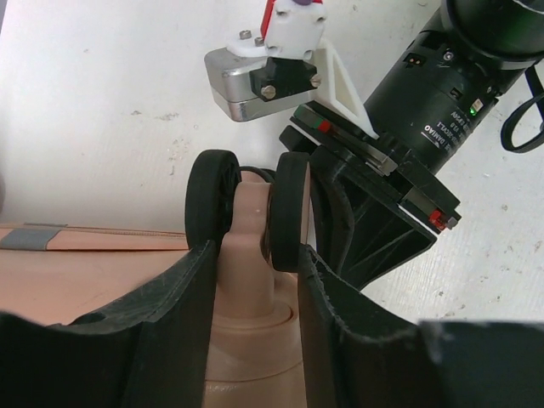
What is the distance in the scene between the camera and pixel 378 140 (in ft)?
0.557

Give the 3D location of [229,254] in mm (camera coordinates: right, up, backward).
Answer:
(-17, -20, -147)

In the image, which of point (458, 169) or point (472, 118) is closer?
point (472, 118)

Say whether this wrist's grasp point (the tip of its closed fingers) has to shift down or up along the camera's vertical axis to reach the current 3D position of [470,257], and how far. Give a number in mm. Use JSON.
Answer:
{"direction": "down", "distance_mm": 29}

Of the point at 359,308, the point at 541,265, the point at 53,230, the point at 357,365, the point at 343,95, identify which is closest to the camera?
the point at 357,365

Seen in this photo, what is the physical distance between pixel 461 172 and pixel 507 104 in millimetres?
69

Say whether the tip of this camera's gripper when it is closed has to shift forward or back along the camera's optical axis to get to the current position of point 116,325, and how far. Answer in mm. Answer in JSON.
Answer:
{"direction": "back", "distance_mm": 85}

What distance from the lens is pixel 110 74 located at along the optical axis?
351 mm

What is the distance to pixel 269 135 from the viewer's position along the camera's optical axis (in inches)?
13.40

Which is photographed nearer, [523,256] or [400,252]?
[400,252]

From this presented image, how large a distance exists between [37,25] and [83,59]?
5.8 centimetres

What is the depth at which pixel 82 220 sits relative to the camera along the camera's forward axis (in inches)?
14.21

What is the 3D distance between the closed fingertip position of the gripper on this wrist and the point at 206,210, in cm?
2.7

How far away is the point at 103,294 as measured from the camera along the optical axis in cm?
18.8

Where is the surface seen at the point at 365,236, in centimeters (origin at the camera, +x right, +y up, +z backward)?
(5.6, -2.0, -22.2)

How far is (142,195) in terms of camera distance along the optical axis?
35.4 centimetres

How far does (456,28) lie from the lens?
166 mm

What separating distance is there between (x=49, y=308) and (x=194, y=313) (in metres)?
0.120

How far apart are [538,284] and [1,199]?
0.520 meters

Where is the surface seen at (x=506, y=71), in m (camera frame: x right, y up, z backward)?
(0.116, 0.065, -0.182)

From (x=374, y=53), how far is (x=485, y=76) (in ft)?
0.536

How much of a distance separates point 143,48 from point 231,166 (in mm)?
242

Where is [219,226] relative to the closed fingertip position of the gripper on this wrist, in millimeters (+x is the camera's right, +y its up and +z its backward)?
(-17, 9, -9)

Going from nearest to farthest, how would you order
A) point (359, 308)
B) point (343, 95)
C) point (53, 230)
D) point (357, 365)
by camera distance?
point (357, 365) → point (359, 308) → point (343, 95) → point (53, 230)

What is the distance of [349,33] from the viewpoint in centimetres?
32.9

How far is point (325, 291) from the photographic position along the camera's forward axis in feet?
0.302

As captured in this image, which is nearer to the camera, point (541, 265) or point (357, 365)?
point (357, 365)
